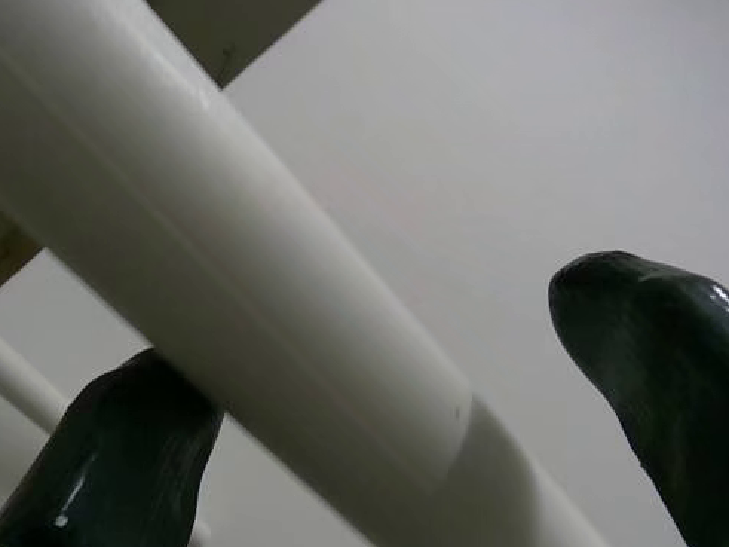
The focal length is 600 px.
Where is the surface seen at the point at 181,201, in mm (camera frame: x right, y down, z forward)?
(-20, -8, 65)

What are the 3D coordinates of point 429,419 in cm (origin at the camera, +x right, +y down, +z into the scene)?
(0.9, 2.0, 8.3)

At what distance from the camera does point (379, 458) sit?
81mm

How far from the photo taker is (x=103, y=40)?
62 millimetres

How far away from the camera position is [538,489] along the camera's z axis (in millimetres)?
95

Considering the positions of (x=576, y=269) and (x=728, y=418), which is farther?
(x=576, y=269)

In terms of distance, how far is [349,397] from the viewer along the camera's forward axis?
7.7cm

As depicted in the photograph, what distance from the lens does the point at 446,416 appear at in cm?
8.5

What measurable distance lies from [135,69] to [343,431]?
0.165 ft

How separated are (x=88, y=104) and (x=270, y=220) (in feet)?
0.076

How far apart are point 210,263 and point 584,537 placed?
3.06 inches

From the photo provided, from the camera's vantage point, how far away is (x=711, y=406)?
66mm

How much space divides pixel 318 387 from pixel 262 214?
0.023 metres

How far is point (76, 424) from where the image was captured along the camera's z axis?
6.7cm

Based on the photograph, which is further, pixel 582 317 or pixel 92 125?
pixel 582 317

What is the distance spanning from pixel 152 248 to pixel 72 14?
0.026 metres

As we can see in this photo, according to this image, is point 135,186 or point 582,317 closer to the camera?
point 135,186

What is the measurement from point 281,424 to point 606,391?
0.047 m

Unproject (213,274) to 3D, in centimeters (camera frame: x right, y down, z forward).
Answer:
(-1.7, 0.0, 6.8)

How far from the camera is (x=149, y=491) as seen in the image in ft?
0.222

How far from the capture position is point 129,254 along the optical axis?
68 mm
